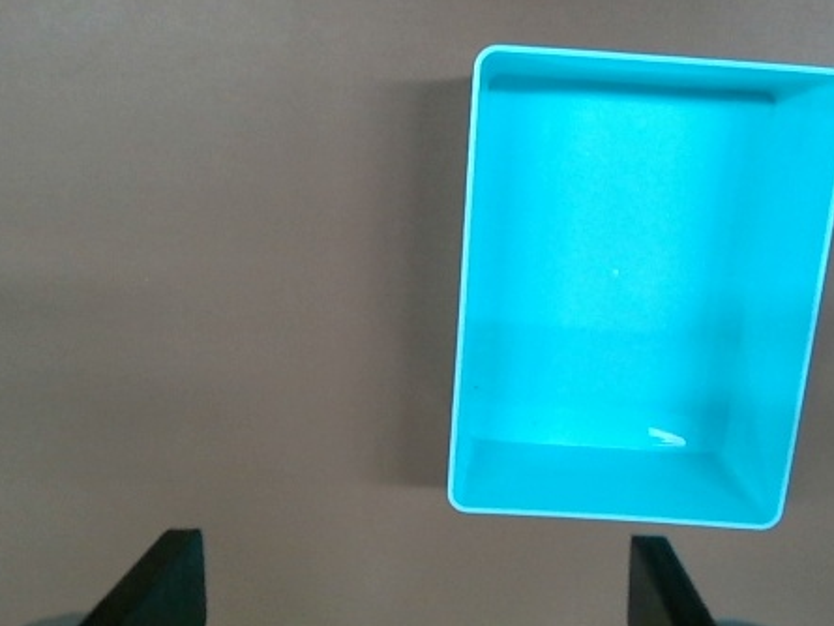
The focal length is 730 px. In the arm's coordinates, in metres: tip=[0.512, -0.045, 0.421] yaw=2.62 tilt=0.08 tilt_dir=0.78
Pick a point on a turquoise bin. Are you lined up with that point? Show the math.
Turquoise bin: pixel (651, 195)
Going straight down, the gripper lands at: (463, 256)
Error right in the image ≈ 0.146 m
Error up in the image ≈ 0.046 m
Image right, in the arm's axes = (cos(yaw), sin(yaw)) = (cos(2.62), sin(2.62)) = (-0.867, 0.498)
Image up, in the arm's axes = (-sin(yaw), cos(yaw)) = (-0.498, -0.867)
Move = error right × image right + error up × image up = 0.146 × (-0.867, 0.498) + 0.046 × (-0.498, -0.867) = (-0.149, 0.033) m
Target = tip + move = (0.512, -0.045) + (-0.149, 0.033) = (0.363, -0.012) m
Length of the move = √((-0.149)² + 0.033²) = 0.153 m
Lined up (within 0.02 m)? 0.153 ≥ 0.02, so no
